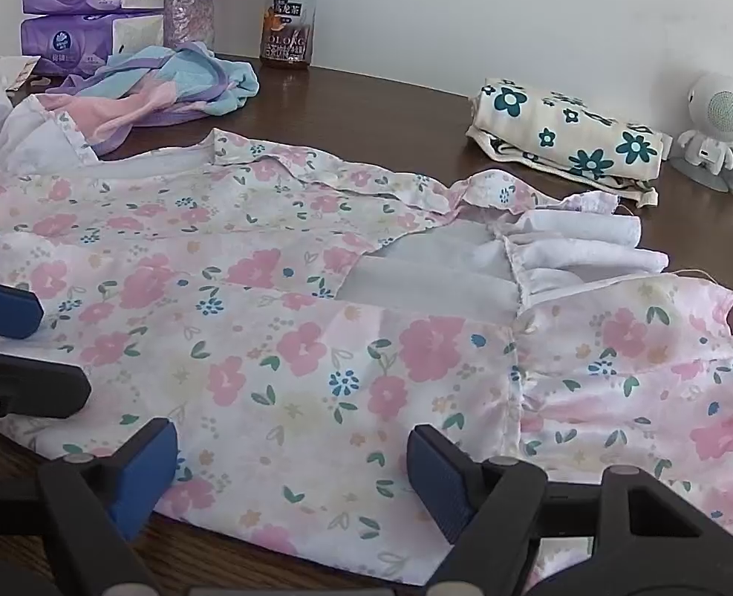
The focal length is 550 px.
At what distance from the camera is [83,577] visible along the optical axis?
54 millimetres

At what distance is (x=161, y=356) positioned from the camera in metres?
0.18

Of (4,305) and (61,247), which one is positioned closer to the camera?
(4,305)

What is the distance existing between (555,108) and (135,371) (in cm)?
38.5

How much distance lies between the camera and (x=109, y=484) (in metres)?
0.09

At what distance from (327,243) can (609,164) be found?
29.4 centimetres

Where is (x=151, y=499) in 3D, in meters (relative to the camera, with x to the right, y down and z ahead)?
(-0.046, 0.045, 0.110)

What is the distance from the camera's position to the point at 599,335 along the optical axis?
0.17 meters

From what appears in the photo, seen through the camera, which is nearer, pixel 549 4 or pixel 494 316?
pixel 494 316

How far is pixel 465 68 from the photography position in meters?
0.64

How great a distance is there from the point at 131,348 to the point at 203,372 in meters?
0.03

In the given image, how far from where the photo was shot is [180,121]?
0.41 m

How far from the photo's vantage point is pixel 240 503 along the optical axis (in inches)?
5.64

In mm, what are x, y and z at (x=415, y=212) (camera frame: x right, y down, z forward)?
(28, -49, 313)

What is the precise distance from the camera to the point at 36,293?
0.20m

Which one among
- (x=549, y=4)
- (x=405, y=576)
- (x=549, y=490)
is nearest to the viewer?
(x=549, y=490)

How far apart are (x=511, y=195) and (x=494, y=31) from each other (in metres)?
0.38

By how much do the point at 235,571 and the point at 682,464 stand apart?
14.6 centimetres

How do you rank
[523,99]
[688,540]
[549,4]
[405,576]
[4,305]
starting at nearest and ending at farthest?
1. [688,540]
2. [405,576]
3. [4,305]
4. [523,99]
5. [549,4]

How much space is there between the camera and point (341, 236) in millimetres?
258

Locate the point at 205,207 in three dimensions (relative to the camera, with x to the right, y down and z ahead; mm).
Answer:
(-85, -49, 284)

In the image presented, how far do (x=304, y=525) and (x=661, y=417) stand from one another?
0.13m
